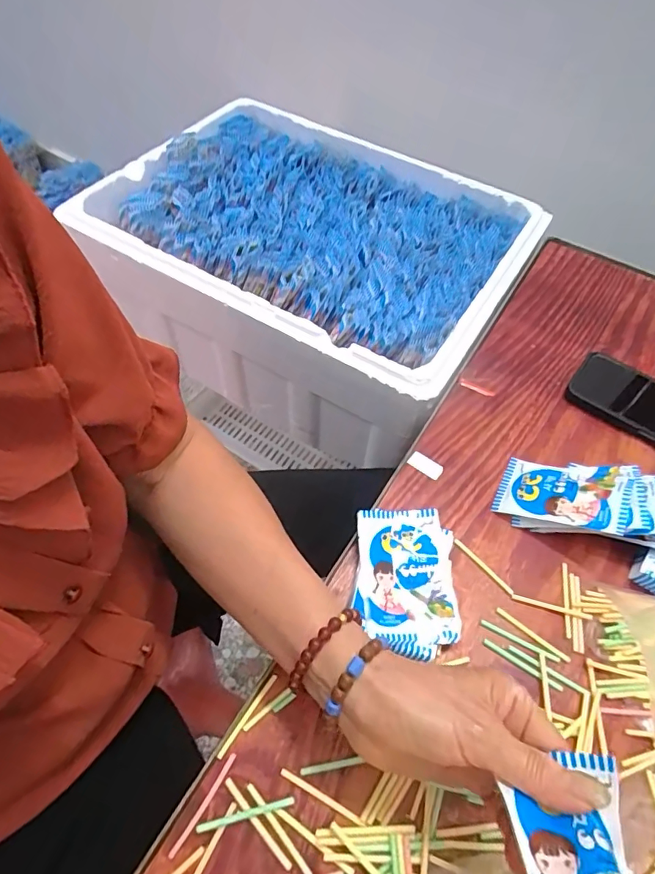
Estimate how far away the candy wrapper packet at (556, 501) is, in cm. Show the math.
Edge pixels: (499, 483), (629, 501)
Actual span: about 11.6 cm
Span in the image = sqrt((629 - 499)^2 + (501 - 483)^2) = 131 px
Focal length: about 480 px
Distance from the camera = focal length * actual span / span in the image = 480 * 11.6 / 131 = 42.5 cm
